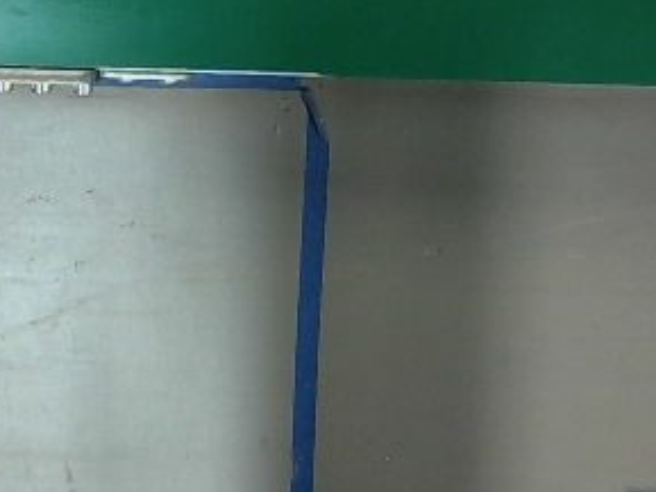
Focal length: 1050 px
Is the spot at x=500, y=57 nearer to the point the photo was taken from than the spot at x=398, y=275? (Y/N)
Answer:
Y.
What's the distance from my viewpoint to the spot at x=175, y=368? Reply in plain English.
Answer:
Depth: 468 millimetres.
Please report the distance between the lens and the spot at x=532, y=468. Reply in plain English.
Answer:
Roughly 497 millimetres from the viewpoint.
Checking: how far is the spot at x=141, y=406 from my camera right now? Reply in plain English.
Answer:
Depth: 471 millimetres.
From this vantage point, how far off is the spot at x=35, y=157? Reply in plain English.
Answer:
The depth is 436 millimetres.
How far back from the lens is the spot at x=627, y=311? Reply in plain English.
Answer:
Its depth is about 480 millimetres.
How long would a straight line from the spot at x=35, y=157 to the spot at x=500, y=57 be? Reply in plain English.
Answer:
Estimated: 197 millimetres.
